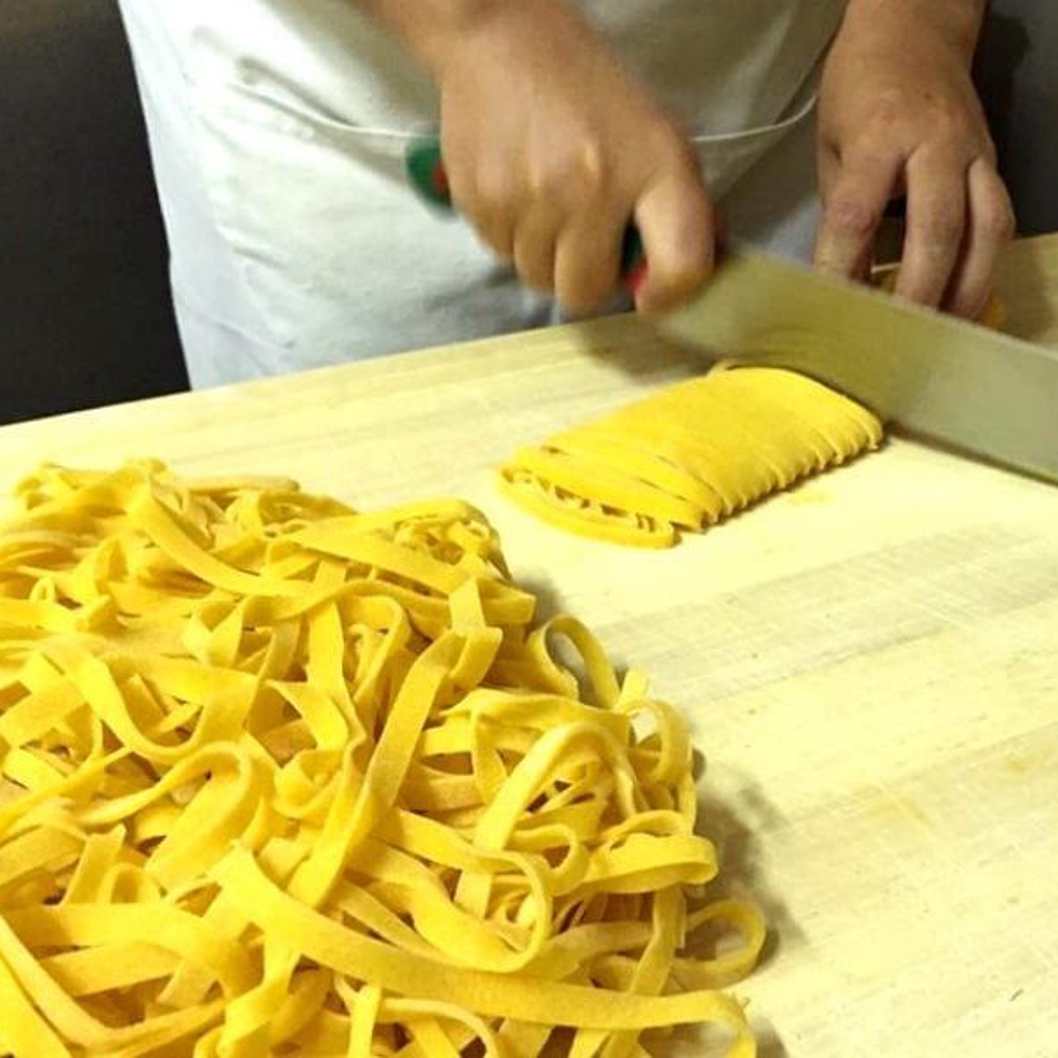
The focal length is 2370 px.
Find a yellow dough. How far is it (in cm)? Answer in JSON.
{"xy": [688, 455], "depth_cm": 98.0}
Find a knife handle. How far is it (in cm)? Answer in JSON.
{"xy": [439, 196], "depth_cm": 114.5}
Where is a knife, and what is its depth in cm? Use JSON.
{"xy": [979, 388], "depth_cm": 99.7}
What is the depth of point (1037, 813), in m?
0.823
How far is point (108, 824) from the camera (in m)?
0.744
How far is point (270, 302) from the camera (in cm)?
122.0
